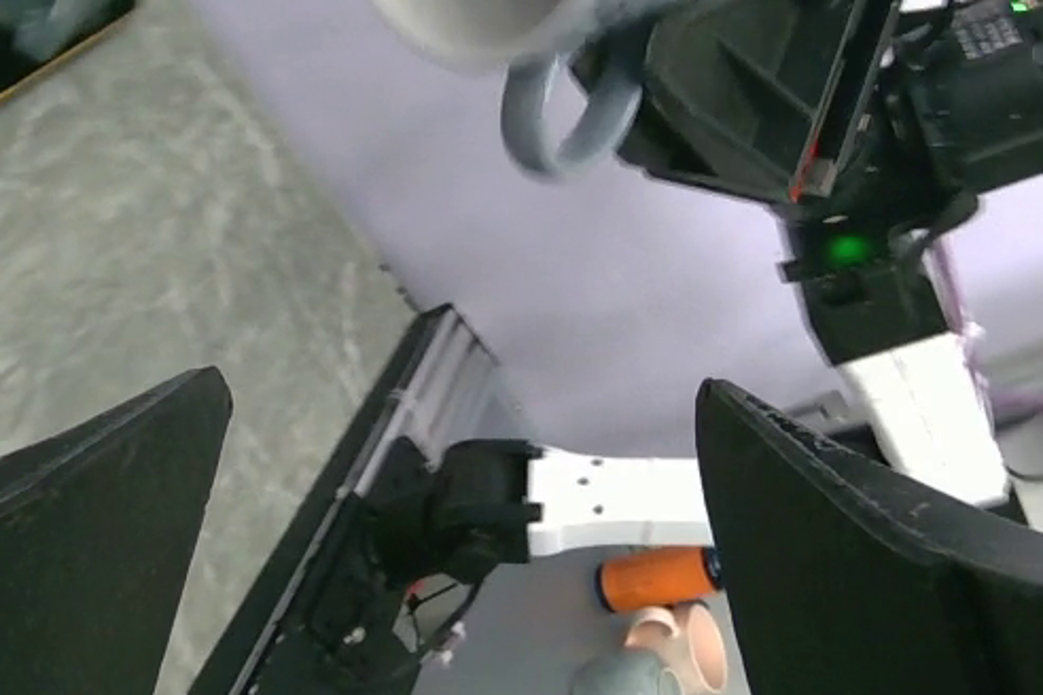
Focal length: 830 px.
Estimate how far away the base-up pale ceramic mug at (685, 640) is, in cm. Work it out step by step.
Actual size ≈ 11.5 cm
Edges: (644, 608), (726, 673)
Size in the image = √((726 − 644)² + (673 − 608)²) = 105 px
Depth = focal length × actual size / size in the image = 830 × 11.5 / 105 = 90.9 cm
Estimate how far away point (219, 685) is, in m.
0.498
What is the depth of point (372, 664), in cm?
58.7
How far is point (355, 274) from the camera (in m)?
0.767
